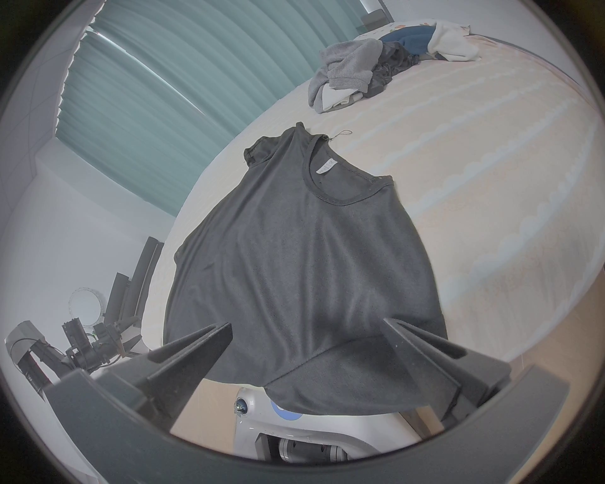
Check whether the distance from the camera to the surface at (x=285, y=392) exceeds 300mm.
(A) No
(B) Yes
(A)
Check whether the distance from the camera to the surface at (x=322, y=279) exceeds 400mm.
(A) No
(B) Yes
(A)
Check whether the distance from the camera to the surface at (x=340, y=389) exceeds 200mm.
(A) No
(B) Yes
(A)
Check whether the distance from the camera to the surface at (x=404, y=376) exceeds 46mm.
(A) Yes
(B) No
(A)
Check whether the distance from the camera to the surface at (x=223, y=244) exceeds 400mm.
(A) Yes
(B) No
(B)
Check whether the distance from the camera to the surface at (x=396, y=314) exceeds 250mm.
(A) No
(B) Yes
(A)
